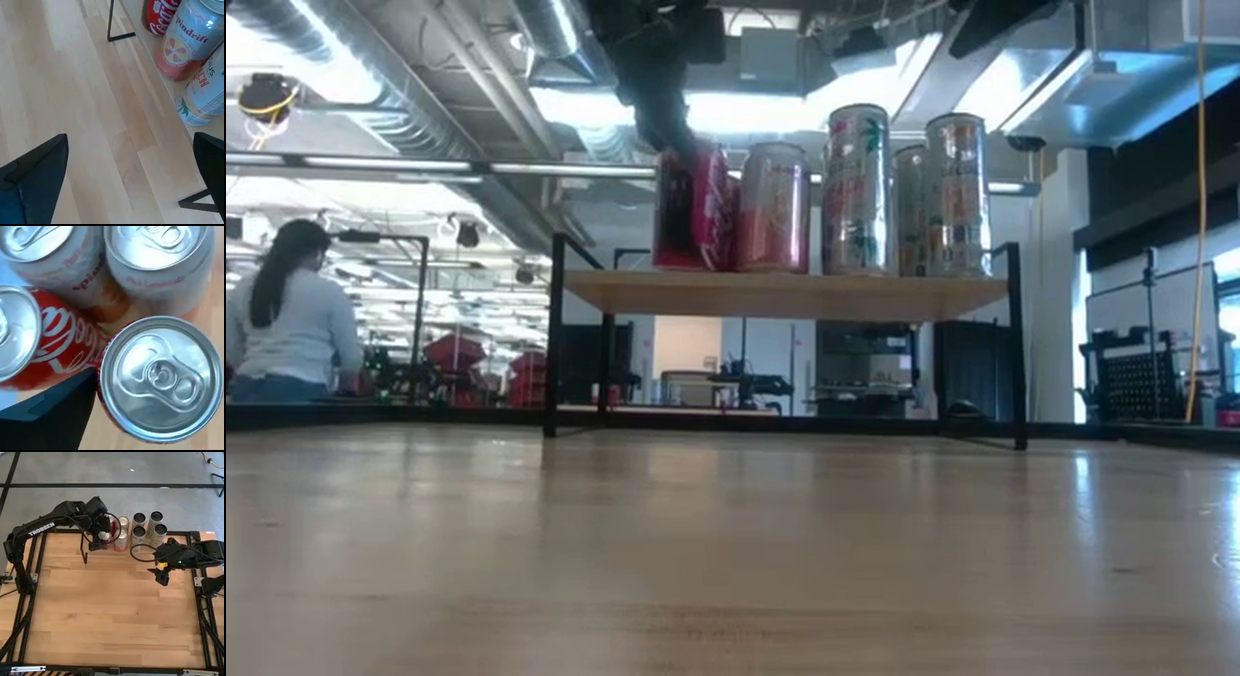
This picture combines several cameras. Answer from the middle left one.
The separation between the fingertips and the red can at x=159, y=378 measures 0.016 metres.
